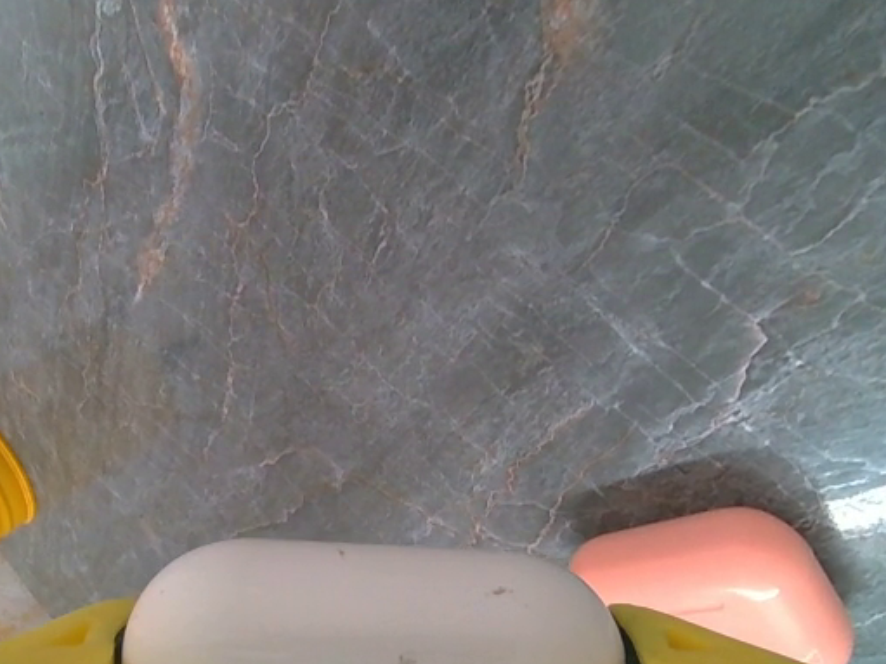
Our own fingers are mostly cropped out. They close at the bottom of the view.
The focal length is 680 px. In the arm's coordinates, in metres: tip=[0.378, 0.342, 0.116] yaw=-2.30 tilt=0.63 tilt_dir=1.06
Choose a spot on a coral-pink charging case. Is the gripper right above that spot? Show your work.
Coral-pink charging case: pixel (732, 572)
Going straight down, the gripper lands at: (621, 356)
Error right in the image ≈ 0.037 m
Error up in the image ≈ -0.033 m
Image right, in the arm's axes = (cos(yaw), sin(yaw)) = (cos(-2.30), sin(-2.30)) = (-0.666, -0.746)
Image up, in the arm's axes = (-sin(yaw), cos(yaw)) = (0.746, -0.666)
Move = error right × image right + error up × image up = 0.037 × (-0.666, -0.746) + (-0.033) × (0.746, -0.666) = (-0.049, -0.006) m
Target = tip + move = (0.378, 0.342) + (-0.049, -0.006) = (0.329, 0.336) m
Distance to move = √((-0.049)² + (-0.006)²) = 0.049 m
Lined up (within 0.02 m)? 0.049 ≥ 0.02, so no
